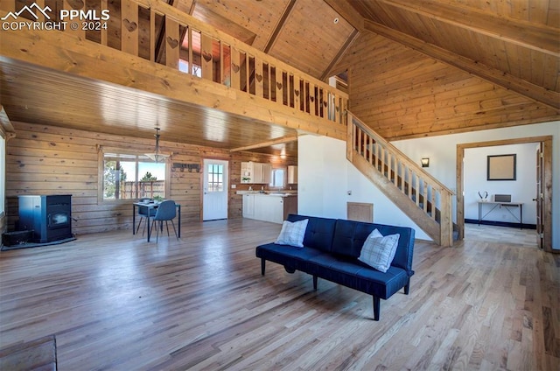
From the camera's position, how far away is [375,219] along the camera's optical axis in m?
5.63

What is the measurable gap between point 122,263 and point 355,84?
669 centimetres

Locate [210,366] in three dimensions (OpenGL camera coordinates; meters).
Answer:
(-0.47, -1.21, -1.69)

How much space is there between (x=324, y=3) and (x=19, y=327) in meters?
7.18

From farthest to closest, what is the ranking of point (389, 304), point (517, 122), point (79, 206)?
1. point (79, 206)
2. point (517, 122)
3. point (389, 304)

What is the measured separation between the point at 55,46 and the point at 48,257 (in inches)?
133

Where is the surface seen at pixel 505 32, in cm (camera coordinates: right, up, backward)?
(303, 205, -340)

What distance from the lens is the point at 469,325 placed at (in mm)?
2189

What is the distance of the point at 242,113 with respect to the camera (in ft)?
12.7

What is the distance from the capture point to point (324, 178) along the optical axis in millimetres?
5949

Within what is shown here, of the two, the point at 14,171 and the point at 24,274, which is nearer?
the point at 24,274

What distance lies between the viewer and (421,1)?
13.2 feet

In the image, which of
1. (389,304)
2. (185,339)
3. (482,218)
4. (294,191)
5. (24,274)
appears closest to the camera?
(185,339)

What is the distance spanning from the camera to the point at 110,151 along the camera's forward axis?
640 cm

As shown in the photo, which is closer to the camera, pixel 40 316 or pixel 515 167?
pixel 40 316

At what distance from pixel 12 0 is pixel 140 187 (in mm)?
5215

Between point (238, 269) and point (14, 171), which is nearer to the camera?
point (238, 269)

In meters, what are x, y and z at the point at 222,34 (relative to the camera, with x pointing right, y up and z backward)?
(-0.83, 2.18, -3.65)

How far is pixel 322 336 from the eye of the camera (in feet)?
6.68

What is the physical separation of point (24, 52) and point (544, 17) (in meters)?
5.26

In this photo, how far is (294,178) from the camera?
418 inches

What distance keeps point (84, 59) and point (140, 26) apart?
2951 millimetres

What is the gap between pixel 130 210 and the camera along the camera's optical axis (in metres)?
6.77
